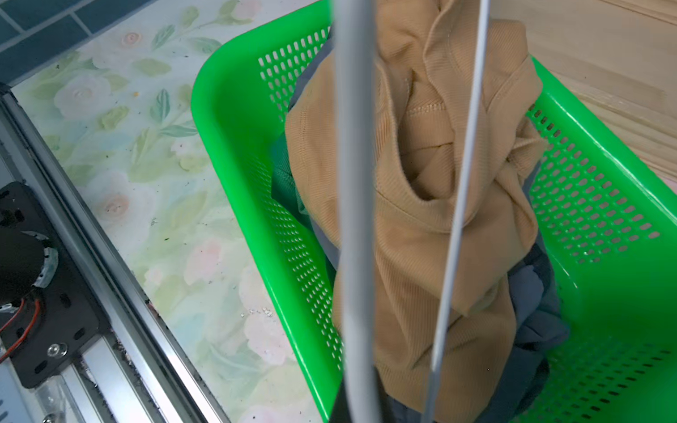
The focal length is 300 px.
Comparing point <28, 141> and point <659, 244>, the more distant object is point <28, 141>.
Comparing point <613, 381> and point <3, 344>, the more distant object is point <3, 344>.
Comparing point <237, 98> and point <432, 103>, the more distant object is point <237, 98>.
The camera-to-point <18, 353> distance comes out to 10.9 inches.
